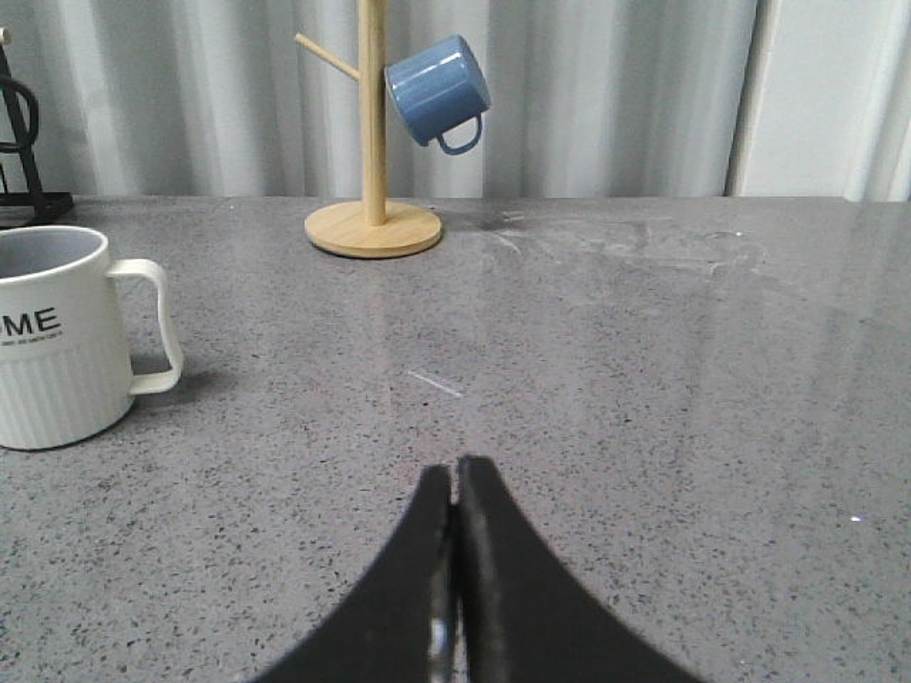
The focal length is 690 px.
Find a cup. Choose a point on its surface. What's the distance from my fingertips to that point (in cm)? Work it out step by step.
Where the fingertips would meet: at (465, 515), depth ≈ 11.7 cm
Cup: at (67, 380), depth ≈ 34.3 cm
Forward = object depth - fingertip depth = 34.3 - 11.7 = 22.6 cm
Right of the fingertips ≈ -19.3 cm
Down from the fingertips ≈ -0.6 cm
Distance = sqrt(forward^2 + right^2 + down^2) = sqrt(22.6^2 + (-19.3)^2 + (-0.6)^2) = 29.7 cm
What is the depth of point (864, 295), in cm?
53.5
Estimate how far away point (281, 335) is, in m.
0.47
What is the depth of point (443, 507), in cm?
9.7
